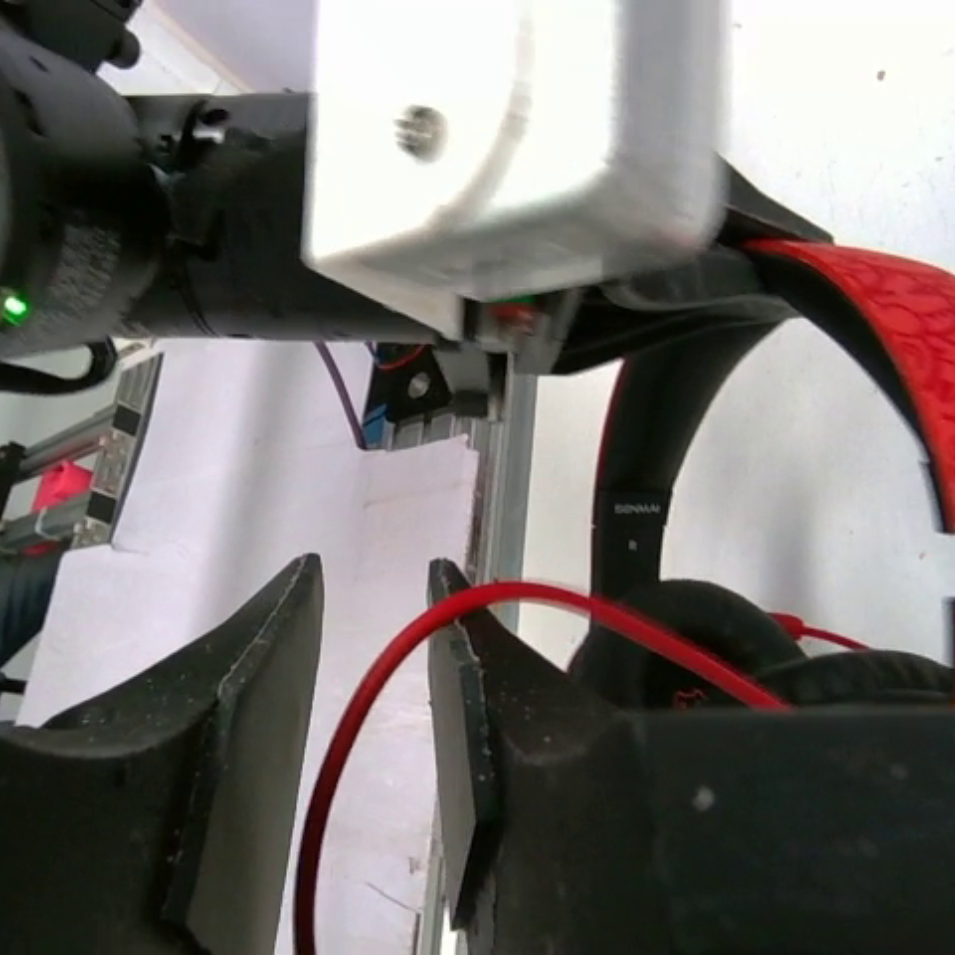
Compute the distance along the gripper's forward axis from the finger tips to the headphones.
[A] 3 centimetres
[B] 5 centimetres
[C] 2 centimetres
A

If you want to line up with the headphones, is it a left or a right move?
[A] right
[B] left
A

